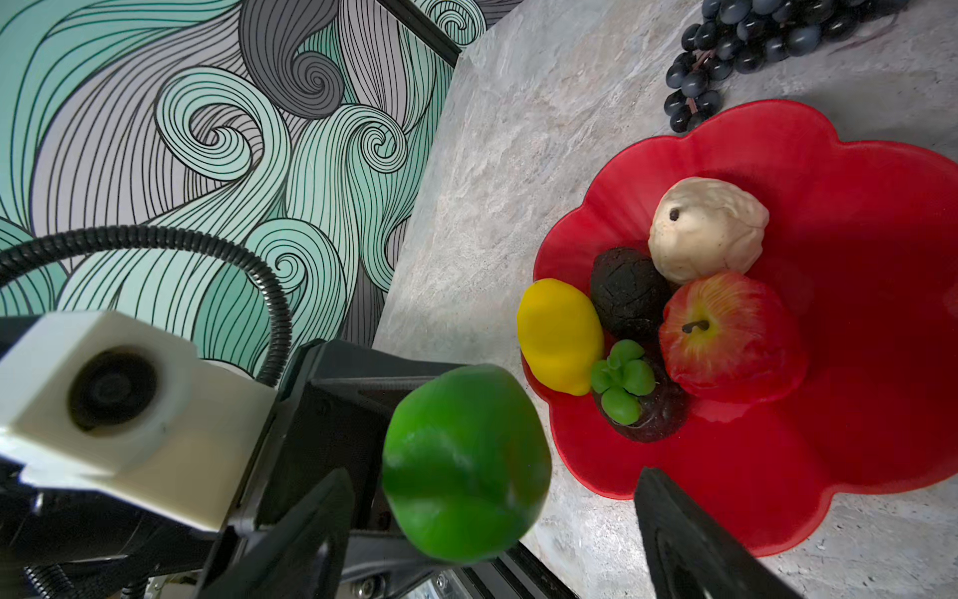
Q: In the image, does the mangosteen appear up or down from the beige pear?
A: down
Q: To put the beige pear where the yellow lemon is, should it go right or left in the photo?
A: left
Q: Is the lime narrow enough for fingers limited to a 6 centimetres opening? Return a boolean.
A: true
Q: Look at the yellow lemon. Is the lime closer to the camera than that, or farther?
A: closer
